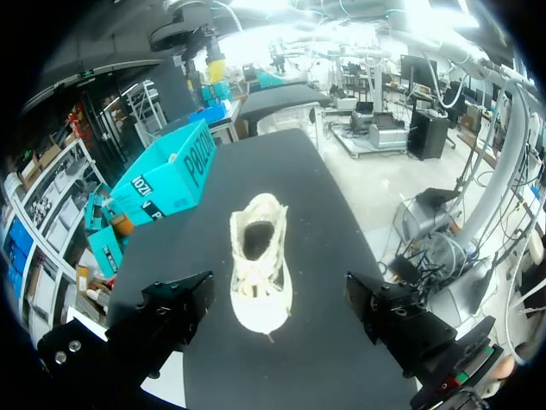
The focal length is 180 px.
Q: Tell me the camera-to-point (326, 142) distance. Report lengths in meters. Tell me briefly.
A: Point (326, 142) lies at roughly 2.10 m from the camera.
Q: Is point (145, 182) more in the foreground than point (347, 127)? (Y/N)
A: Y
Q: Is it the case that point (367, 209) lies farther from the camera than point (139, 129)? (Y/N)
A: N
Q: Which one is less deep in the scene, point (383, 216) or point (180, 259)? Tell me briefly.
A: Checking point (383, 216) against point (180, 259), the one with less depth is point (180, 259).
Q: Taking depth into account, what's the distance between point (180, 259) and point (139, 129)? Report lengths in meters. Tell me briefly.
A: Taking depth into account, point (180, 259) and point (139, 129) are 4.02 m apart.
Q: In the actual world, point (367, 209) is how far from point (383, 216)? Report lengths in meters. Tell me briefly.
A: Point (367, 209) and point (383, 216) sit about 0.13 m from each other.
